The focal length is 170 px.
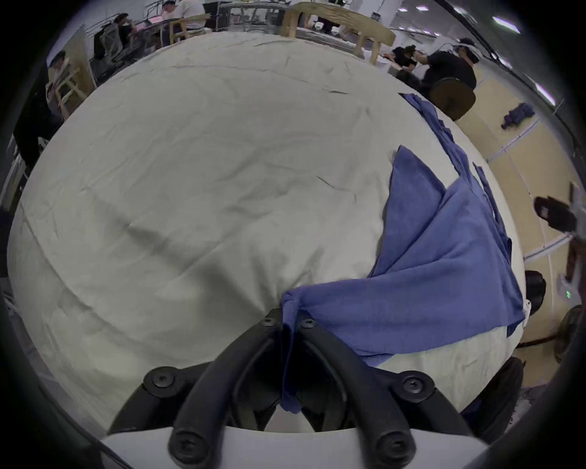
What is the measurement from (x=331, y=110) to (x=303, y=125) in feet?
0.195

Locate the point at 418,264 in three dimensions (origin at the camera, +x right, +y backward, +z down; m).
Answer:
(0.099, -0.113, 0.023)

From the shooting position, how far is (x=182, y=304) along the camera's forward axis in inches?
2.92

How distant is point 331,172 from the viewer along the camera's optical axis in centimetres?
12.3

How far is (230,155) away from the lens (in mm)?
109

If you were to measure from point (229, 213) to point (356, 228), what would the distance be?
8.3 cm

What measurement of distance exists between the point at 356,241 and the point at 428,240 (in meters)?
0.076

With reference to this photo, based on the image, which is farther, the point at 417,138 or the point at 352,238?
the point at 417,138

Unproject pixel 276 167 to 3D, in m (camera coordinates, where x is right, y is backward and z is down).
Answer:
(-0.012, -0.113, -0.047)

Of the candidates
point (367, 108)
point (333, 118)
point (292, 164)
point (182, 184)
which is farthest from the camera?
point (367, 108)

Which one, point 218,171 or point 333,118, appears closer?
point 218,171

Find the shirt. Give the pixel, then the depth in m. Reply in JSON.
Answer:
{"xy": [443, 269], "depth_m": 0.108}

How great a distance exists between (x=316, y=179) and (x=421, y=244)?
0.336ft

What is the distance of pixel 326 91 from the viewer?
18.0cm

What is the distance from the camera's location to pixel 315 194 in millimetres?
112

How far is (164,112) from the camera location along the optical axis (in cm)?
11.1

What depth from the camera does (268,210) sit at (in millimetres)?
101

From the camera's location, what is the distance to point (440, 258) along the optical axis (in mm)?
119
